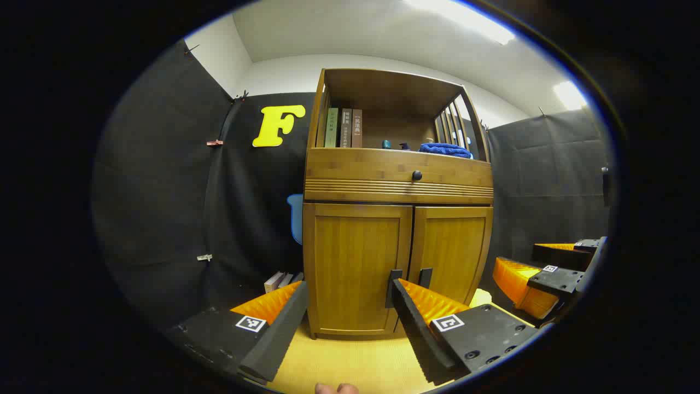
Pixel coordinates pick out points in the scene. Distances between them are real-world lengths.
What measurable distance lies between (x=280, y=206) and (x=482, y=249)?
90.6 cm

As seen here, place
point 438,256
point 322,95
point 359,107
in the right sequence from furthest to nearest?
point 359,107
point 322,95
point 438,256

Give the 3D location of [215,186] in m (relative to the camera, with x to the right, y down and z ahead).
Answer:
(-0.756, -0.089, 0.776)

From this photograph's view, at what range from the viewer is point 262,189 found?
852 mm

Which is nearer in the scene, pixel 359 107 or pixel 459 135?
pixel 459 135

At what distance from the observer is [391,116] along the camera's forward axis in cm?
83.8

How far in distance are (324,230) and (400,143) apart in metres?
0.67

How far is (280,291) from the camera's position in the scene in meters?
0.12

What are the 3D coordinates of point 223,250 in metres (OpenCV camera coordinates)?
(-0.729, 0.330, 0.787)

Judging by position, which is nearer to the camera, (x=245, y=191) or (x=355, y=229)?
(x=355, y=229)

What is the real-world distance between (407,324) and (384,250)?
356mm

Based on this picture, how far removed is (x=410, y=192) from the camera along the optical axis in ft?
1.42

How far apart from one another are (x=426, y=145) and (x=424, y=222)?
0.973 ft

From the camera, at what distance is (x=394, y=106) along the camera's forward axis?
77.3 centimetres

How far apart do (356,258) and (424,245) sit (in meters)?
0.18

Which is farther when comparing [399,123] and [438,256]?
[399,123]

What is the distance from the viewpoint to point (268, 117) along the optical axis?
0.87 metres

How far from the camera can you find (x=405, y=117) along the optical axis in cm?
83.8

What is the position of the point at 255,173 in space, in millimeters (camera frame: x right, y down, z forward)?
(-516, -167, 847)

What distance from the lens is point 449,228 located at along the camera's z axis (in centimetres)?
42.6

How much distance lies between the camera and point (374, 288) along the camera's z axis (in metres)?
0.43

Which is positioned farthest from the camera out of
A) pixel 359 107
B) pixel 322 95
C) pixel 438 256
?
pixel 359 107

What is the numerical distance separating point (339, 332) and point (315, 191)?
1.745ft
